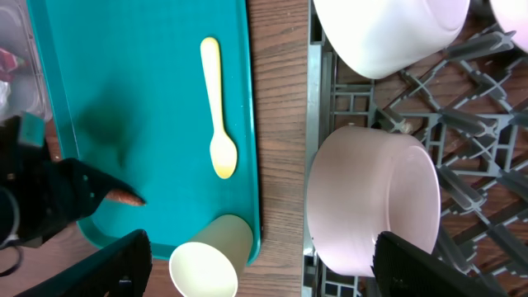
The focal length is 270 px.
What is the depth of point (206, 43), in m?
0.290
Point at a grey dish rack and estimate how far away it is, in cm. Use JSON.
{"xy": [487, 130], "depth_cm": 16.3}
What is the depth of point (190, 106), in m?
0.324
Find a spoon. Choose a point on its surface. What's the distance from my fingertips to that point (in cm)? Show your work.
Where the fingertips would meet: at (261, 245), depth ≈ 9.5 cm
Spoon: at (223, 148), depth ≈ 31.3 cm
Ahead = object depth − fingertip depth = 31.3 − 9.5 = 21.8 cm
Right of the fingertips ≈ -4.5 cm
Down from the fingertips ≈ -3.4 cm
Total distance = √(ahead² + right² + down²) = √(21.8² + (-4.5)² + (-3.4)²) = 22.5 cm
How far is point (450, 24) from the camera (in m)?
0.151
